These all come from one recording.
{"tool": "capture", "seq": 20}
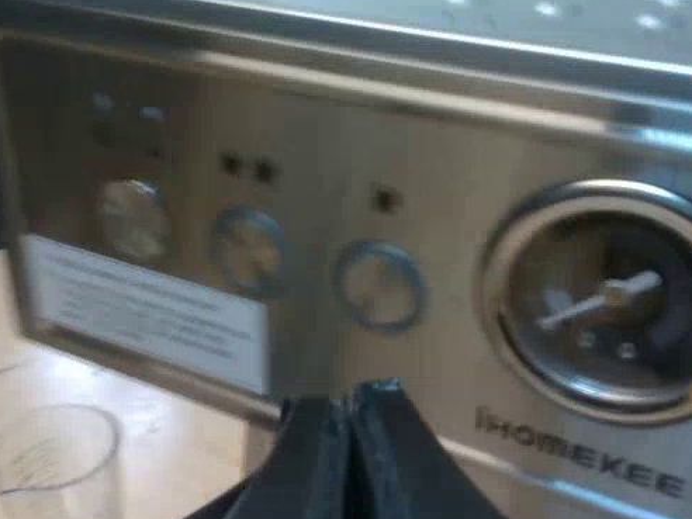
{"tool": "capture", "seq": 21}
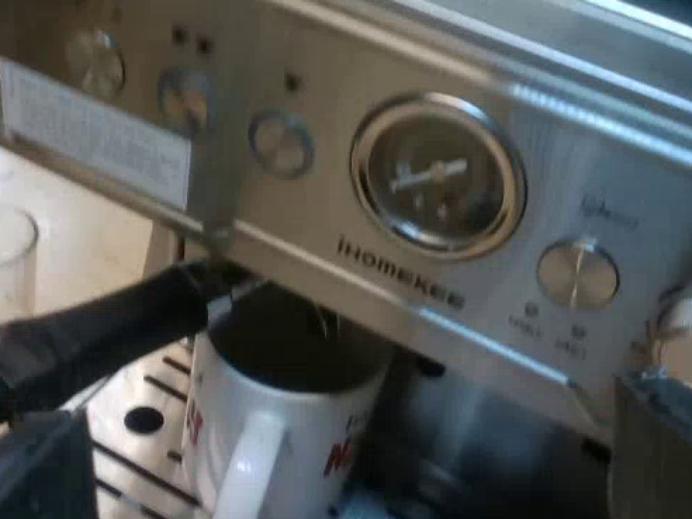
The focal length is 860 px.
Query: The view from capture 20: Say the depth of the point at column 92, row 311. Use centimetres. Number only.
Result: 21.3
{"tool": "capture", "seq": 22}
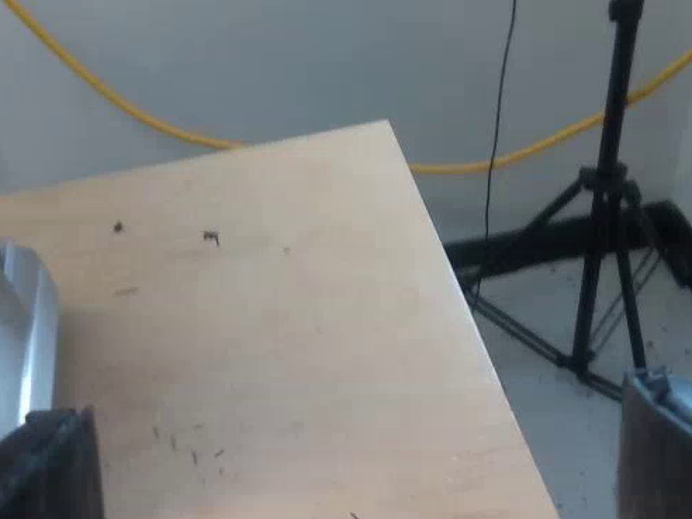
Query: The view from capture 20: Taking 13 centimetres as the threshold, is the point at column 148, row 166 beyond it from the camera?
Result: yep
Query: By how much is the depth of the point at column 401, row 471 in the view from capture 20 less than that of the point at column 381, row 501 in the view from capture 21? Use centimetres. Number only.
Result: 32.1
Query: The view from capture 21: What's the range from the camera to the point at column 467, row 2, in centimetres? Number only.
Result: 20.5
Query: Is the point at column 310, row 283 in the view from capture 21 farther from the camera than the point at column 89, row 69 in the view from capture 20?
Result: yep
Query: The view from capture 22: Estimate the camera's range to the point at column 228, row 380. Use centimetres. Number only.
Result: 52.4
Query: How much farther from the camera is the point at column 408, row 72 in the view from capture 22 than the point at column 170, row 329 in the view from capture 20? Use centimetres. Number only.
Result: 107.3
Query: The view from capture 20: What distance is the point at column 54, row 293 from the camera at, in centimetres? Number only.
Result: 21.7
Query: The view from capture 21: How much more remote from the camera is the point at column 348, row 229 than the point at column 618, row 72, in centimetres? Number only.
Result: 4.4
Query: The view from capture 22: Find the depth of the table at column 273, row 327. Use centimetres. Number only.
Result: 55.4
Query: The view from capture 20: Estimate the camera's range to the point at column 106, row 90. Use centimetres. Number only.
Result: 17.8
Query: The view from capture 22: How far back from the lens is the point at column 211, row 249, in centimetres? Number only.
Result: 61.5
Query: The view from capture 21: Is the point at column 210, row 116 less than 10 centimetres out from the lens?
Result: nope
